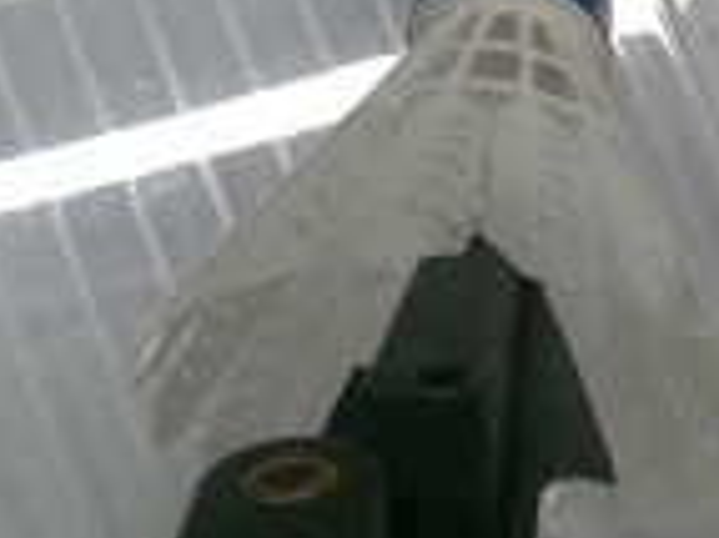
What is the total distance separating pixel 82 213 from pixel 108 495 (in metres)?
0.039

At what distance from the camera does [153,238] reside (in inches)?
6.47

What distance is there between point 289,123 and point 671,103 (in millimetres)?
56

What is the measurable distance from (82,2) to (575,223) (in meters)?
0.092

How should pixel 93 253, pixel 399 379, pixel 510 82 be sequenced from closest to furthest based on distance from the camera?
pixel 399 379, pixel 510 82, pixel 93 253

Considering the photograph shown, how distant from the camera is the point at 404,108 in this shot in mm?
124

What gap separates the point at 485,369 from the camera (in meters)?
0.083

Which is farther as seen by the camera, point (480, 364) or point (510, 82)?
point (510, 82)

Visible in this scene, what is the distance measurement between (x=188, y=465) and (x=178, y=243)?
3.1cm

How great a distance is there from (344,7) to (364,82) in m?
0.012

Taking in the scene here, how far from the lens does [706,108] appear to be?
0.160 meters

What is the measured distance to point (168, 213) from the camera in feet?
0.541

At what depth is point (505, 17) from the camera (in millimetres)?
130

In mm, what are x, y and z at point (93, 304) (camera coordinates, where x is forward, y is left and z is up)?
(163, 35, -5)

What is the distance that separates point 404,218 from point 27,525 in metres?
0.078

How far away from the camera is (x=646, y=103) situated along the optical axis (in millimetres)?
161

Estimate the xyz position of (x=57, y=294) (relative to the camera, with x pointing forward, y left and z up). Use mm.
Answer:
(164, 39, -4)

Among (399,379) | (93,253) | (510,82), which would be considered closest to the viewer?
(399,379)

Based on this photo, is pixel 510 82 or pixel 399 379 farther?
pixel 510 82

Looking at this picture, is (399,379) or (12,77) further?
(12,77)

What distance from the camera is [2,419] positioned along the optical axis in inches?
6.36

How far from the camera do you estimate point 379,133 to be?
0.123 meters

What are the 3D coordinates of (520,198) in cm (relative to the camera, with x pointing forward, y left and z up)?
(10.9, -1.6, 0.7)
